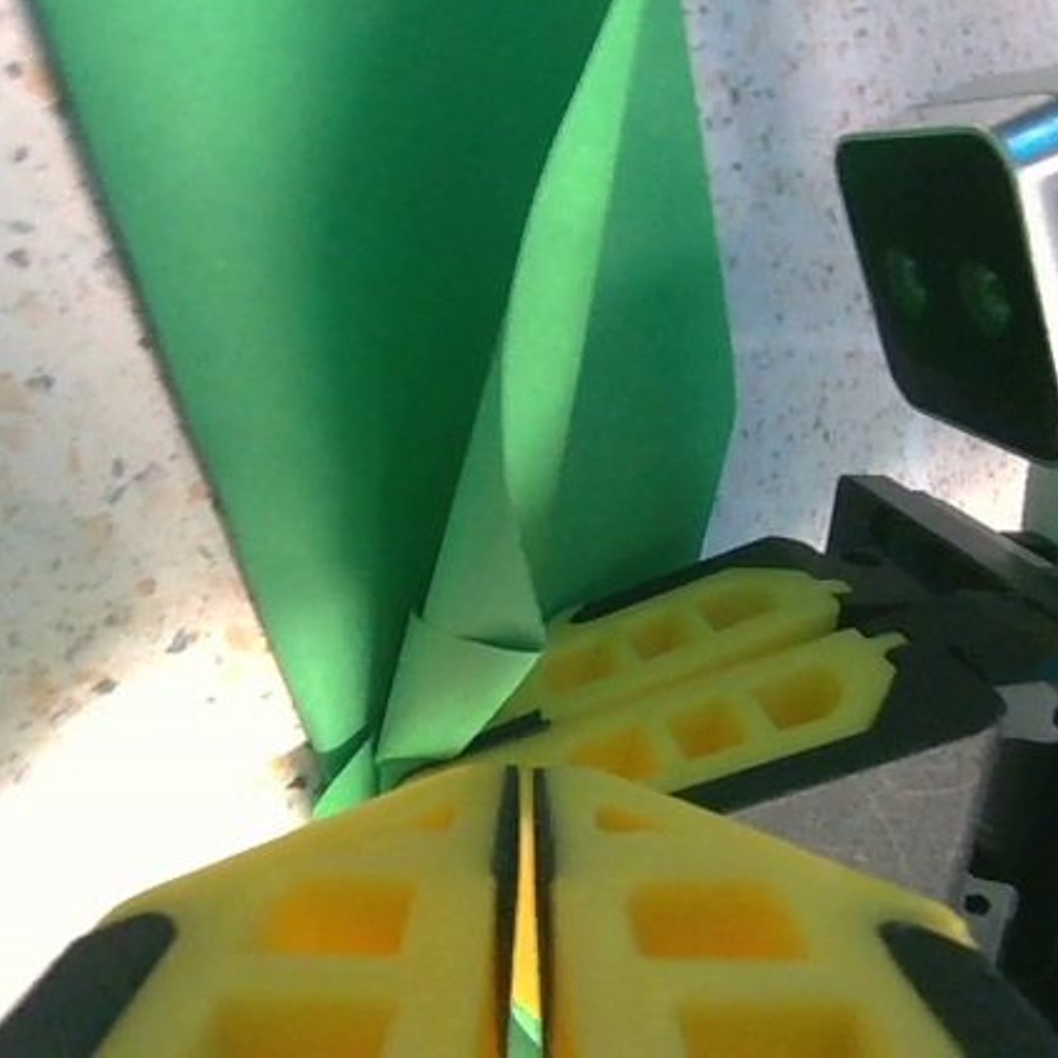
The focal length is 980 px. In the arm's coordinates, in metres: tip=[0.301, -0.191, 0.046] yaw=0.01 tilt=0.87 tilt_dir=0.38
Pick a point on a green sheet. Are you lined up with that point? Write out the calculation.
Green sheet: pixel (381, 101)
Spot straight below the gripper: (302, 700)
Error right in the image ≈ 0.014 m
Error up in the image ≈ 0.070 m
Image right, in the arm's axes = (cos(yaw), sin(yaw)) = (cos(0.01), sin(0.01)) = (1.000, 0.010)
Image up, in the arm's axes = (-sin(yaw), cos(yaw)) = (-0.010, 1.000)
Move = error right · image right + error up · image up = 0.014 · (1.000, 0.010) + 0.070 · (-0.010, 1.000) = (0.013, 0.070) m
Target = tip + move = (0.301, -0.191) + (0.013, 0.070) = (0.314, -0.121) m
Distance to move = √(0.013² + 0.070²) = 0.071 m
Lined up (within 0.02 m)? 0.071 ≥ 0.02, so no
